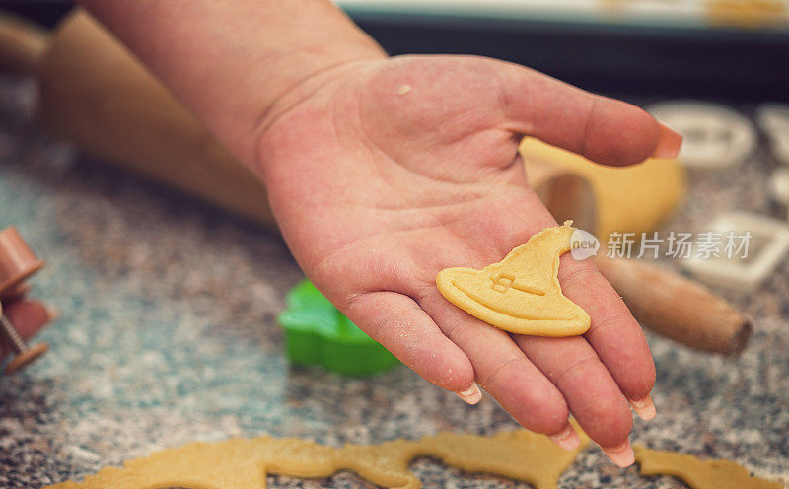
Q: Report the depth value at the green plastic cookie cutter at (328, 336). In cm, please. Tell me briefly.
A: Around 53.0 cm.
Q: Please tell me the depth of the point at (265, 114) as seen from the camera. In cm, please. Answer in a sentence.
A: I'd estimate 53.3 cm.
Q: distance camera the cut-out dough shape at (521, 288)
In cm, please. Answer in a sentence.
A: The camera is 43.7 cm from the cut-out dough shape at (521, 288).
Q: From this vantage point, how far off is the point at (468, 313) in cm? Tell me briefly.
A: 43.4 cm, roughly.
